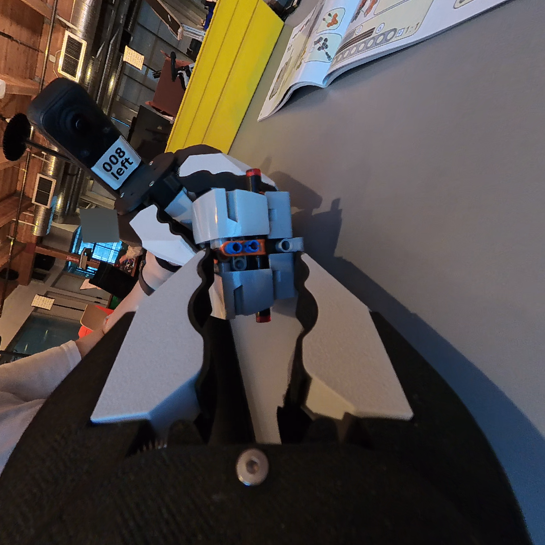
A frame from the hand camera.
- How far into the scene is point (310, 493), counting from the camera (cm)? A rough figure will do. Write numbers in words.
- Five centimetres
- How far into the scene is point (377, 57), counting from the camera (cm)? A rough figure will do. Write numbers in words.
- Nineteen centimetres
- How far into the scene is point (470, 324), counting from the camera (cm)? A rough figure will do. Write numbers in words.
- Nine centimetres
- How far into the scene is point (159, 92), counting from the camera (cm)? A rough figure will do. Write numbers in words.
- Two hundred thirty-five centimetres
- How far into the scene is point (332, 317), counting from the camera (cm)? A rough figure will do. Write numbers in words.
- Nine centimetres
